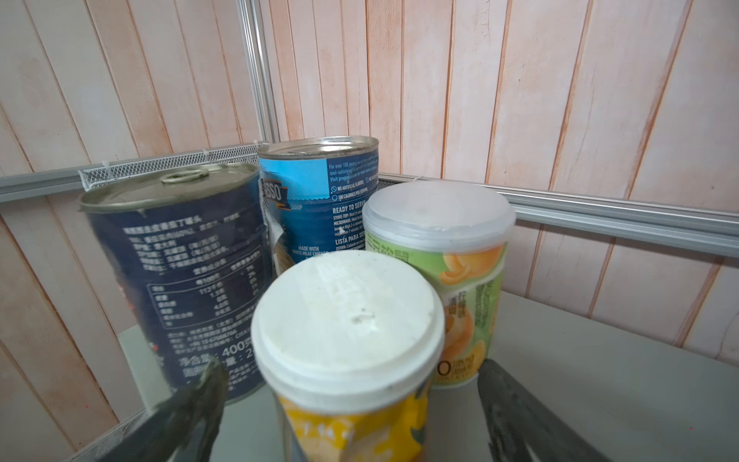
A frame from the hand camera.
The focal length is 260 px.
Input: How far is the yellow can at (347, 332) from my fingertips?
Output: 28mm
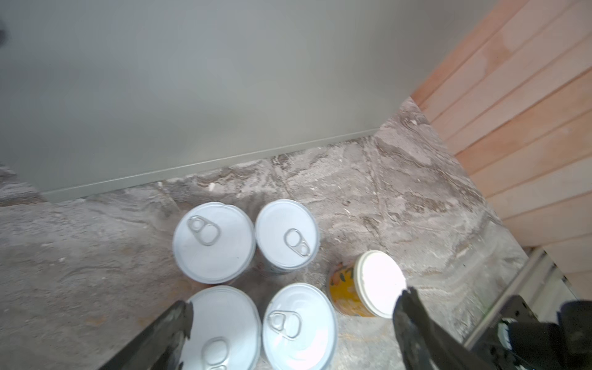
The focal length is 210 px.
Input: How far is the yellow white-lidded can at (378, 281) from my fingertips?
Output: 169mm
